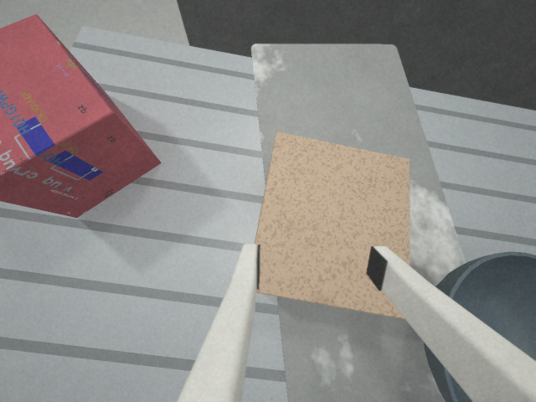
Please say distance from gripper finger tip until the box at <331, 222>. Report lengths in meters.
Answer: 0.063 meters.
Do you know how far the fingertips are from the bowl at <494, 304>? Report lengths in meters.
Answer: 0.231 meters.
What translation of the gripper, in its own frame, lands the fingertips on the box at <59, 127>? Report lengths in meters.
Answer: 0.163 meters left, then 0.071 meters up, then 0.046 meters forward.
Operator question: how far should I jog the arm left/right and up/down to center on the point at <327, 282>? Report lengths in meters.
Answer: 0.019 meters right, then 0.041 meters down.
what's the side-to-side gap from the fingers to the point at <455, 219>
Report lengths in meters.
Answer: 0.187 meters right.
